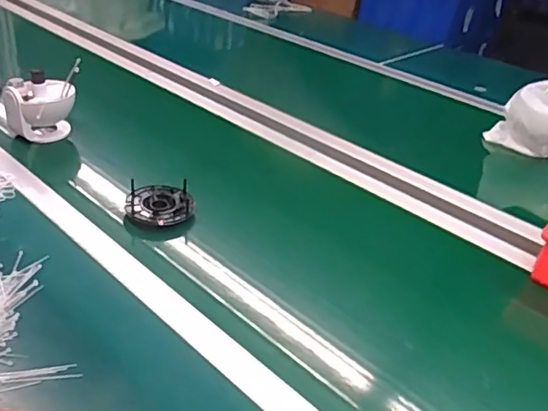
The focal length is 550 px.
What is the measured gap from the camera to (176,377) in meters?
0.535

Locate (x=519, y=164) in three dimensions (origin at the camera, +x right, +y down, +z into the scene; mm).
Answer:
(467, -77, 1135)

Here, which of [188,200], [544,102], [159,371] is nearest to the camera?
[159,371]

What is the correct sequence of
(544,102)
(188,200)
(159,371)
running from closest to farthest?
(159,371), (188,200), (544,102)

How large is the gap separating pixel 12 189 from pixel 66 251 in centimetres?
18.2

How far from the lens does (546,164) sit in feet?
3.653

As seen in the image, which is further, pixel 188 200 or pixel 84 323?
pixel 188 200

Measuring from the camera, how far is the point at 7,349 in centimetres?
54.7

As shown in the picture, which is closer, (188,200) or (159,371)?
(159,371)

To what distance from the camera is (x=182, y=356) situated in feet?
1.836

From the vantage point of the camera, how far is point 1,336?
559 mm

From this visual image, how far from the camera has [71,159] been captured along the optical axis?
91.8 centimetres

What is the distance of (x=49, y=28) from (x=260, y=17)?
654 mm

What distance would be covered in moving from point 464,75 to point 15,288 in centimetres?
130.6

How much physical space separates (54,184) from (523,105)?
83.7cm

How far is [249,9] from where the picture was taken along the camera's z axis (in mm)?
1769

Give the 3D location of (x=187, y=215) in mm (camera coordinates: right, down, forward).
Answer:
(-124, 15, 777)

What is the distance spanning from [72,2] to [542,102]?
186.9 cm

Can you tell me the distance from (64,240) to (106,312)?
0.153m

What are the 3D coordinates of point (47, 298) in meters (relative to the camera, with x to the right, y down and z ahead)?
(-0.265, 0.109, 0.620)

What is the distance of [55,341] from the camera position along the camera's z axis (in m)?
0.567

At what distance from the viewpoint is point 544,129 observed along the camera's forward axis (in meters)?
1.060
